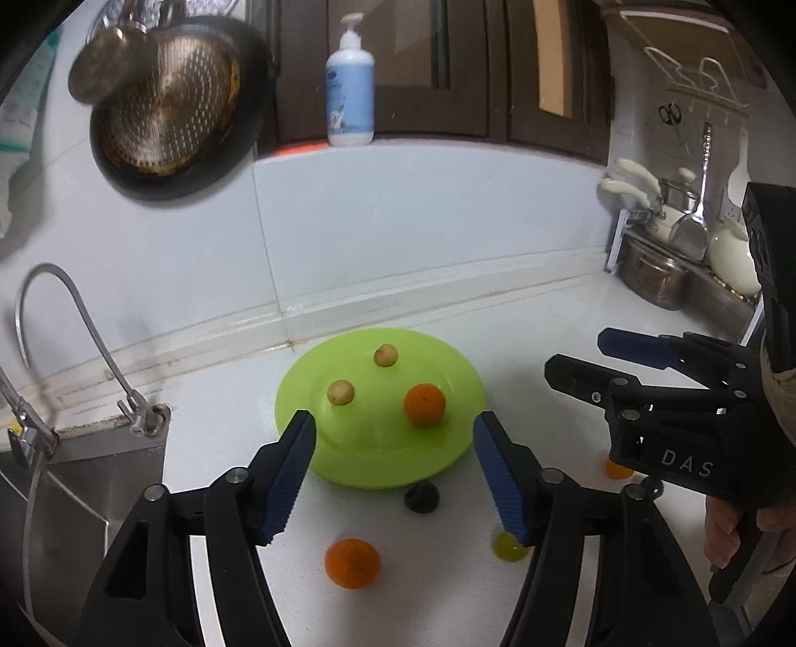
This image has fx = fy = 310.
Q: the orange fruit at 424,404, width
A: Approximately 4.0 cm.
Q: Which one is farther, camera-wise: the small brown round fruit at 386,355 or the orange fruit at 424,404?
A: The small brown round fruit is farther.
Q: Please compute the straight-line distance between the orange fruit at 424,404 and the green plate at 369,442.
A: approx 6.4 cm
